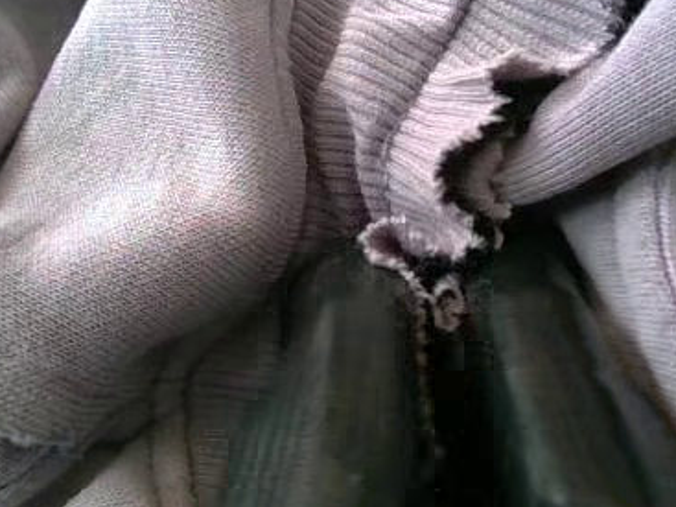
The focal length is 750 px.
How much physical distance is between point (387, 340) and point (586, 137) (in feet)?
0.09

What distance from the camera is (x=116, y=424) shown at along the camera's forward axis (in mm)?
85

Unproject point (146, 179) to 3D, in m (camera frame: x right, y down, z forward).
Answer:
(-0.021, -0.008, 0.083)

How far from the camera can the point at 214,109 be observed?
0.278 ft

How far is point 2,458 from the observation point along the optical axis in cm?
8.5

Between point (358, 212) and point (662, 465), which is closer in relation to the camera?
point (662, 465)

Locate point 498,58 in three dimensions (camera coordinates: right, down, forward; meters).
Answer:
(0.017, -0.021, 0.077)

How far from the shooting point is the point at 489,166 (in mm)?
78

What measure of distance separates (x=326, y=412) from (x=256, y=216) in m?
0.03

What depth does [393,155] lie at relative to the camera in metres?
0.09

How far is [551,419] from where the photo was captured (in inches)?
2.43

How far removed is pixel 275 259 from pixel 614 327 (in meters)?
0.04

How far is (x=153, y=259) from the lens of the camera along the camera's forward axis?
0.08m

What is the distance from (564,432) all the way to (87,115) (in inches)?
2.61

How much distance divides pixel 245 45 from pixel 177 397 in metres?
0.04

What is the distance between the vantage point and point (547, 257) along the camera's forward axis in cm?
7.6

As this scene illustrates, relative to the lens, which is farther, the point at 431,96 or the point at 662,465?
the point at 431,96

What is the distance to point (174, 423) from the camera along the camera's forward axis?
8.6 cm

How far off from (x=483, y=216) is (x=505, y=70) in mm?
15

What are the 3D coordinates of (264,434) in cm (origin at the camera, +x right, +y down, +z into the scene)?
(-0.6, 1.5, 6.5)

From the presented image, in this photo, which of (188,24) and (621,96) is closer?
(621,96)
